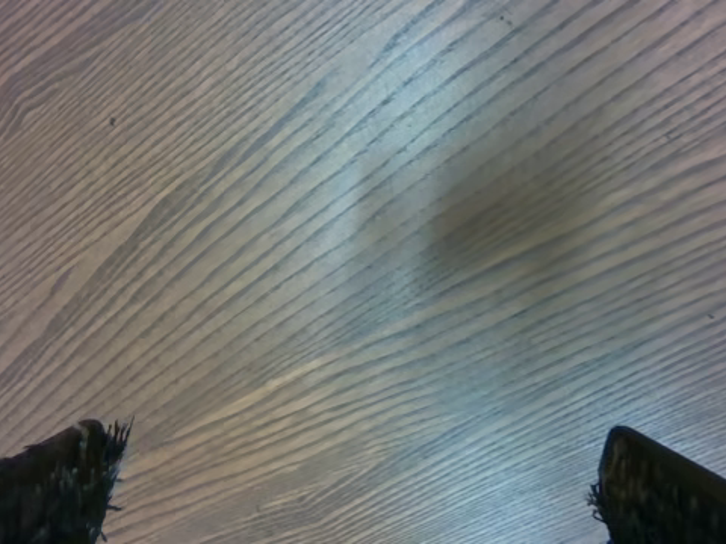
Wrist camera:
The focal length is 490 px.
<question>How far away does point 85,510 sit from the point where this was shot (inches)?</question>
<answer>Around 3.3 in</answer>
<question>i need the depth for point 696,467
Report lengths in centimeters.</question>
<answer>Around 7.5 cm</answer>
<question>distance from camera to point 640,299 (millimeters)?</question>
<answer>Around 238 mm</answer>
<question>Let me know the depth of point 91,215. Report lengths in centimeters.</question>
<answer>Around 28.1 cm</answer>
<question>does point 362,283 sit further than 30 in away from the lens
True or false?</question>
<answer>False</answer>
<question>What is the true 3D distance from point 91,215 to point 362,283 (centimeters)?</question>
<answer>Around 16.2 cm</answer>
